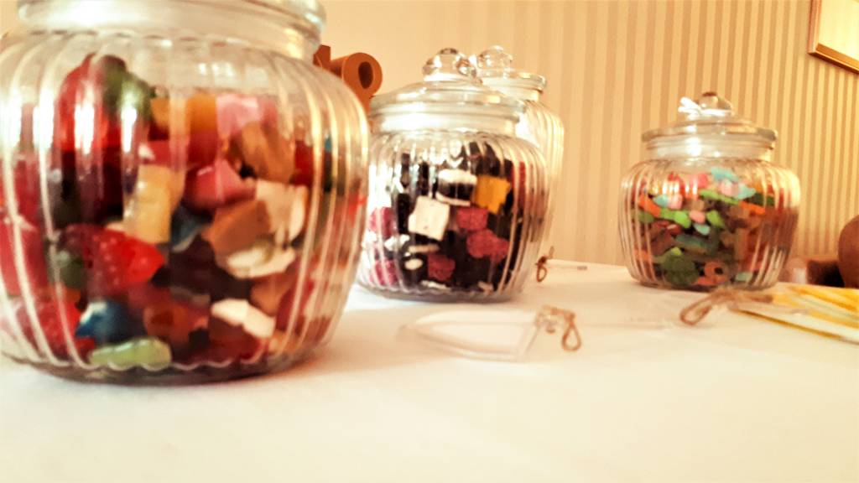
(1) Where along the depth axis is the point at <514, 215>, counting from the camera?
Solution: It's roughly 27.4 inches from the lens.
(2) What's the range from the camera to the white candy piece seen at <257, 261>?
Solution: 17.8 inches, roughly.
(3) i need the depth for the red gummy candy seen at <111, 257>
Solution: Looks like 17.1 inches.
